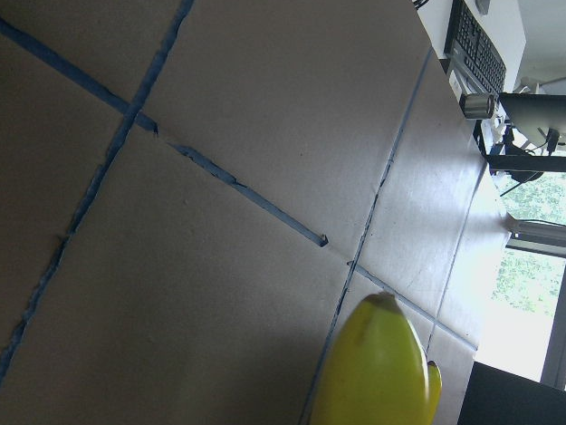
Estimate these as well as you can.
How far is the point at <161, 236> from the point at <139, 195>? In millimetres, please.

43 mm

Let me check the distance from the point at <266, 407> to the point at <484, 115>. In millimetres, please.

782 mm

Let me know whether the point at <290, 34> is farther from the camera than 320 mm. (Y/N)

Y

